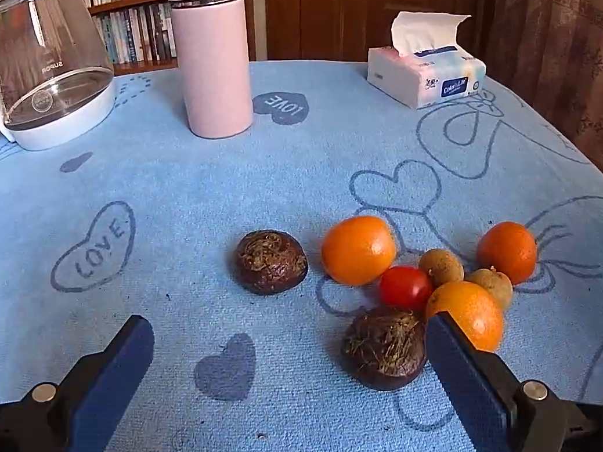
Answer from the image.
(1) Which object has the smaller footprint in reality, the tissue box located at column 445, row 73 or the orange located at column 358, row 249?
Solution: orange
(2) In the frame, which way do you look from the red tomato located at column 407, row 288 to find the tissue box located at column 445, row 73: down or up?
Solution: up
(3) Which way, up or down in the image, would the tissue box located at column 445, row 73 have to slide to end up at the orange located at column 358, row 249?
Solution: down
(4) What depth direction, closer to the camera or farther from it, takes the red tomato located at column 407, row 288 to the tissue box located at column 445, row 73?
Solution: farther
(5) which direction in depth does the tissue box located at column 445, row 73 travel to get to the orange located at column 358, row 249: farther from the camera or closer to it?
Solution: closer
